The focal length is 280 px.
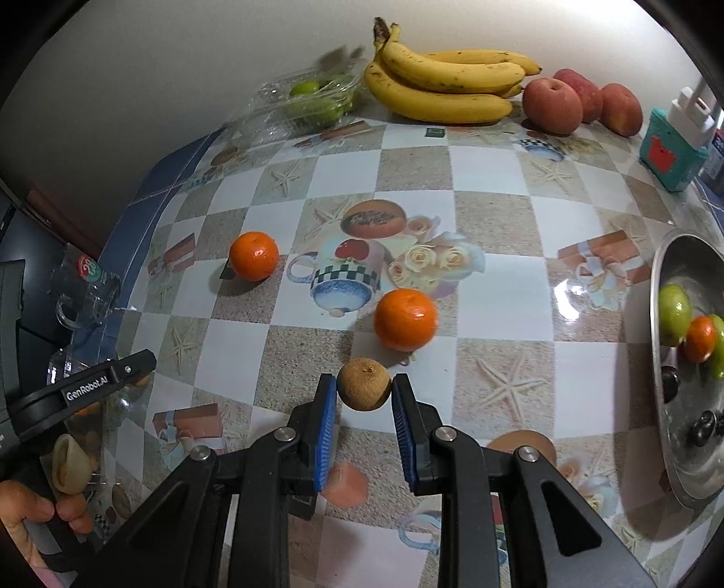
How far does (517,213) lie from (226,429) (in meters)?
0.277

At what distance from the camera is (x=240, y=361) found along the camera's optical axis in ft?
0.643

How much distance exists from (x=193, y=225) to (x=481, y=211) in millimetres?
307

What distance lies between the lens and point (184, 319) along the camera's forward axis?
9.02 inches

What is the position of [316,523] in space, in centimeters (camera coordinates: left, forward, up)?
(2.8, 13.6, -13.5)

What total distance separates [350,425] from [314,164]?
0.808ft

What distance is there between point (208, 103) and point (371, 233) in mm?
468

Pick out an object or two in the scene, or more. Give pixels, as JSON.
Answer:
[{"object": "metal bowl", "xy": [679, 429]}]

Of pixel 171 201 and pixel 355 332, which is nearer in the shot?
pixel 355 332

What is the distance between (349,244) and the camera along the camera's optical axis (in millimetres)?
210

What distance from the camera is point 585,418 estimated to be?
4.77 inches

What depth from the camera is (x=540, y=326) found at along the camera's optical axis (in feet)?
0.496

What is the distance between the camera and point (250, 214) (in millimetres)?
255

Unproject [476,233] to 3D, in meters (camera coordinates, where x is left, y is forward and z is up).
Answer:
(-0.085, 0.187, 0.057)

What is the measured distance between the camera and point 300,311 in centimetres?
19.9

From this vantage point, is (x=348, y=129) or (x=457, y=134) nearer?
(x=457, y=134)

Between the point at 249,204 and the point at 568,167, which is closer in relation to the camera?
the point at 568,167

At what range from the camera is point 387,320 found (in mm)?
148
